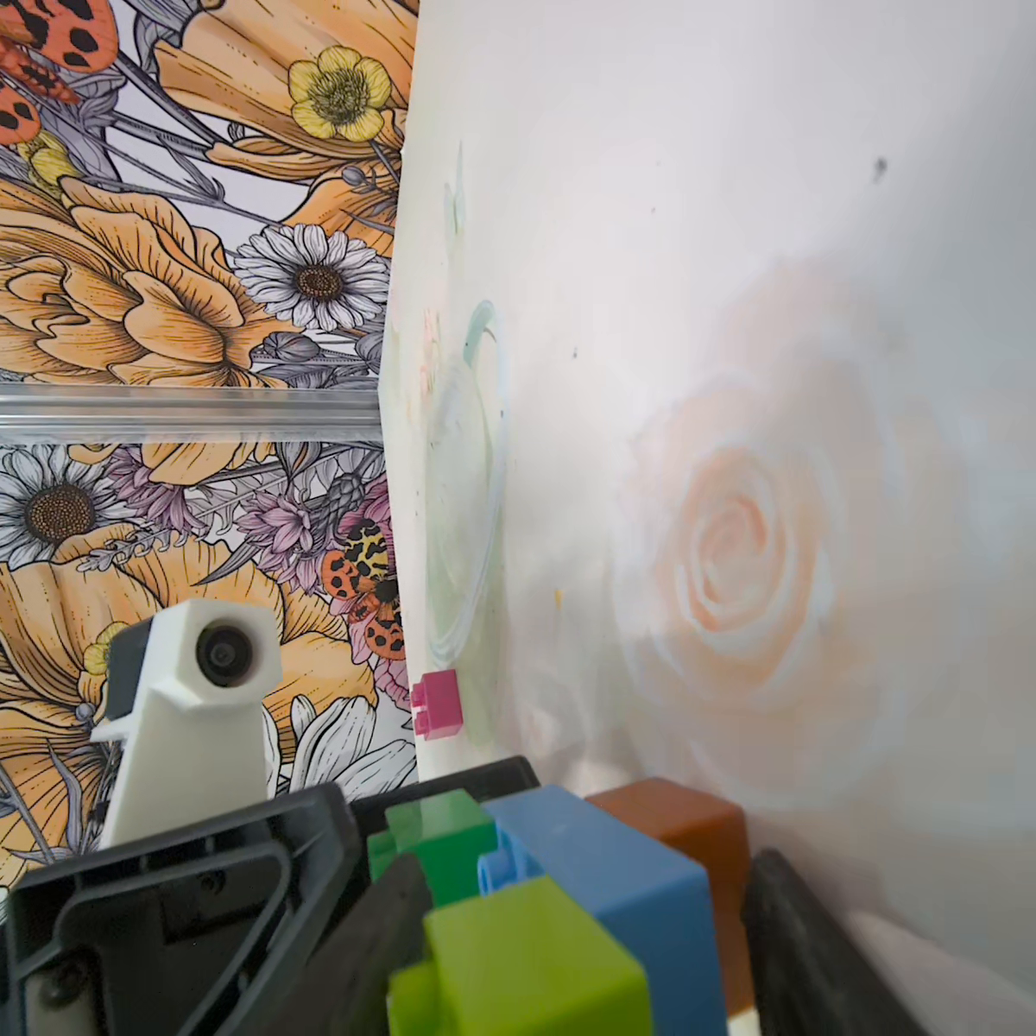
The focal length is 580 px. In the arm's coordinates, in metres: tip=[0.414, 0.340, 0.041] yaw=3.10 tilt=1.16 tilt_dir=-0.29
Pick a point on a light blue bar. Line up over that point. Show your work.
Light blue bar: pixel (596, 862)
Where the gripper would land: (595, 870)
Offset right in the picture: about 0.002 m
Offset up in the picture: about 0.004 m
Picture right, in the arm's axes = (cos(yaw), sin(yaw)) = (cos(3.10), sin(3.10)) = (-0.999, 0.042)
Picture up, in the arm's axes = (-sin(yaw), cos(yaw)) = (-0.042, -0.999)
Move = offset right * picture right + offset up * picture up = 0.002 * (-0.999, 0.042) + 0.004 * (-0.042, -0.999) = (-0.002, -0.004) m
Goal = tip + move = (0.414, 0.340) + (-0.002, -0.004) = (0.412, 0.336) m
Length of the move = sqrt((-0.002)^2 + (-0.004)^2) = 0.004 m
Lined up before moving (within 0.02 m)? 0.004 < 0.02, so yes
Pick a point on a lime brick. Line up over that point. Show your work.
Lime brick: pixel (526, 959)
Where the gripper would land: (595, 870)
Offset right in the picture: about 0.019 m (measured in the arm's xy plane; from this camera angle, the point appears left of the landing spot)
Offset up in the picture: about 0.010 m (measured in the arm's xy plane; from this camera angle, the point appears below the landing spot)
Picture right, in the arm's axes = (cos(yaw), sin(yaw)) = (cos(3.10), sin(3.10)) = (-0.999, 0.042)
Picture up, in the arm's axes = (-sin(yaw), cos(yaw)) = (-0.042, -0.999)
Move = offset right * picture right + offset up * picture up = 0.019 * (-0.999, 0.042) + 0.010 * (-0.042, -0.999) = (-0.019, -0.009) m
Goal = tip + move = (0.414, 0.340) + (-0.019, -0.009) = (0.395, 0.331) m
Length of the move = sqrt((-0.019)^2 + (-0.009)^2) = 0.021 m
Lined up before moving (within 0.02 m)? 0.021 >= 0.02, so no
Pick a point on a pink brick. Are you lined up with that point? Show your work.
Pink brick: pixel (437, 705)
Where the gripper would land: (595, 870)
Offset right in the picture: about -0.242 m
Offset up in the picture: about -0.094 m (measured in the arm's xy plane; from this camera angle, the point appears above the landing spot)
Picture right, in the arm's axes = (cos(yaw), sin(yaw)) = (cos(3.10), sin(3.10)) = (-0.999, 0.042)
Picture up, in the arm's axes = (-sin(yaw), cos(yaw)) = (-0.042, -0.999)
Move = offset right * picture right + offset up * picture up = -0.242 * (-0.999, 0.042) + (-0.094) * (-0.042, -0.999) = (0.246, 0.084) m
Goal = tip + move = (0.414, 0.340) + (0.246, 0.084) = (0.660, 0.424) m
Length of the move = sqrt(0.246^2 + 0.084^2) = 0.260 m
Lined up (within 0.02 m)? 0.260 >= 0.02, so no
